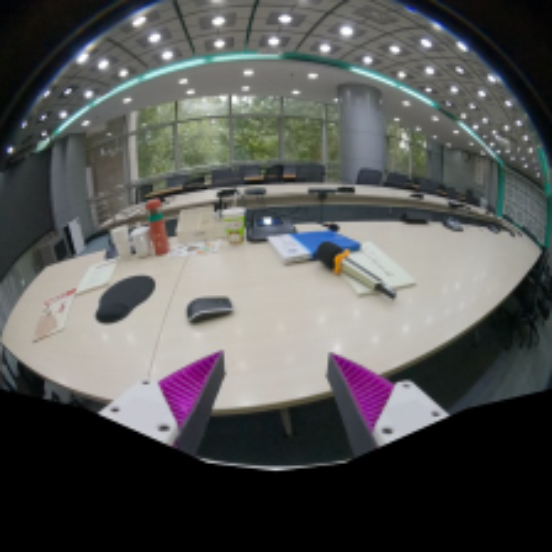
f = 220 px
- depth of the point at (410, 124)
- 4.5 metres or so.
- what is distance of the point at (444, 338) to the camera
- Roughly 0.4 metres from the viewpoint.
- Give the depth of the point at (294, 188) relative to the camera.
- I'd estimate 2.2 metres.
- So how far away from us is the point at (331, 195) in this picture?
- Close to 2.0 metres.
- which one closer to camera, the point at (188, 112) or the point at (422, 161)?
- It looks like the point at (188, 112) is nearer.
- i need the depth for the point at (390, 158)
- Maybe 5.5 metres.
